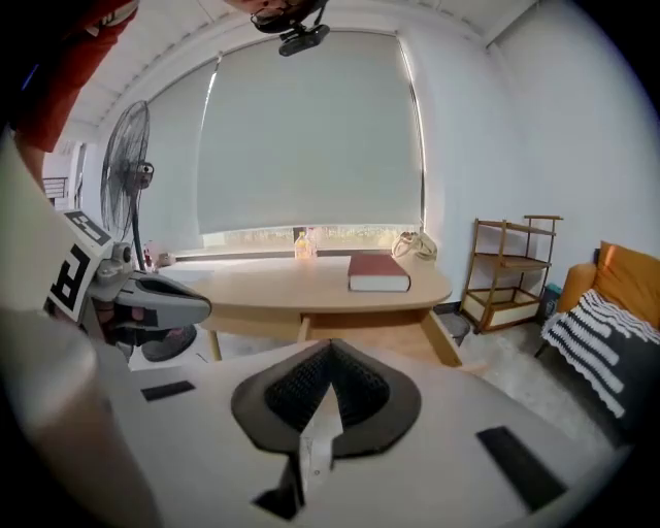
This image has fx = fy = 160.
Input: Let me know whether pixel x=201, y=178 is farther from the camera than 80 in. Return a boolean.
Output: false
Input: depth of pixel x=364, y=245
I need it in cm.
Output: 109.7 cm
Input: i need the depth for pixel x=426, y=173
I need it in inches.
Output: 35.7 in
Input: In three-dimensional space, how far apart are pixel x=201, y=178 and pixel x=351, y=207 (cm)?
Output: 122.5 cm
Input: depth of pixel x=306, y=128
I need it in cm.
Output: 87.7 cm
